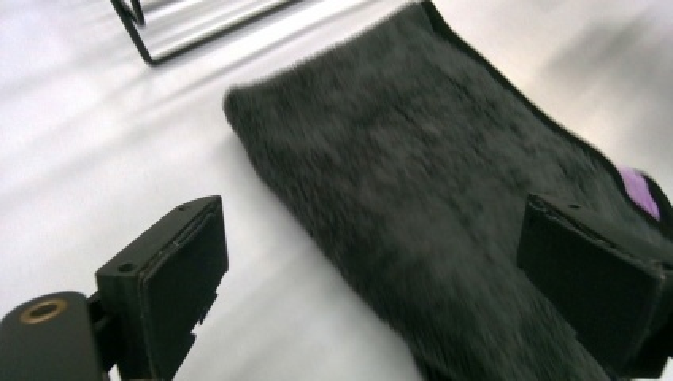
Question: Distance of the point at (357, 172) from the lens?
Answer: 15.7 centimetres

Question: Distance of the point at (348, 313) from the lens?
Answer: 15.0 centimetres

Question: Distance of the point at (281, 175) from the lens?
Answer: 15.4 centimetres

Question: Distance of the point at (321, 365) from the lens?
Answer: 14.0 centimetres

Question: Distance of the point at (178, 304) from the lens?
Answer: 7.2 centimetres

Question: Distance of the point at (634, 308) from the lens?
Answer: 6.2 centimetres

